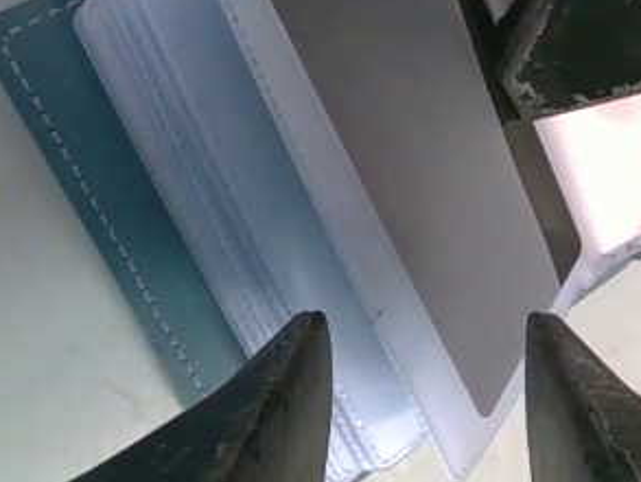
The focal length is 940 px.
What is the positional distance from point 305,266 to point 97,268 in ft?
0.112

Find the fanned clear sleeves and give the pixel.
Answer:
(237,121)

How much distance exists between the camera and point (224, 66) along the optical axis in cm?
14.3

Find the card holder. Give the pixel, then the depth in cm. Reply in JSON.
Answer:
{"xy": [51, 110], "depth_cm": 14.9}

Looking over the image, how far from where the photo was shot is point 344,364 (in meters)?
0.161

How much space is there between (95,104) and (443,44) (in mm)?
60

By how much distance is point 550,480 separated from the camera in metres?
0.106

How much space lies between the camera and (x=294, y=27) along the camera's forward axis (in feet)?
0.463

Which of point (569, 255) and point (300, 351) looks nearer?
point (300, 351)

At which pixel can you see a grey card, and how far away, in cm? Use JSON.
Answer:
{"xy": [401, 132], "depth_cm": 15.5}

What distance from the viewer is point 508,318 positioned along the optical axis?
0.562 feet

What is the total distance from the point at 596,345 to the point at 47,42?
0.135 metres

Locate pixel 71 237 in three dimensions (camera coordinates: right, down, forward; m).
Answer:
(-0.039, -0.001, 0.156)

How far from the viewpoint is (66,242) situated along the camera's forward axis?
6.13 inches

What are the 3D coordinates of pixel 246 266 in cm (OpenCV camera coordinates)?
(-1.1, 0.4, 15.5)

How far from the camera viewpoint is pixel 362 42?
15.0 centimetres

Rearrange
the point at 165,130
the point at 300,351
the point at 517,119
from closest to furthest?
the point at 300,351, the point at 165,130, the point at 517,119

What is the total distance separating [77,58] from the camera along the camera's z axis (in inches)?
5.84

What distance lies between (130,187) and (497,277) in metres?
0.066
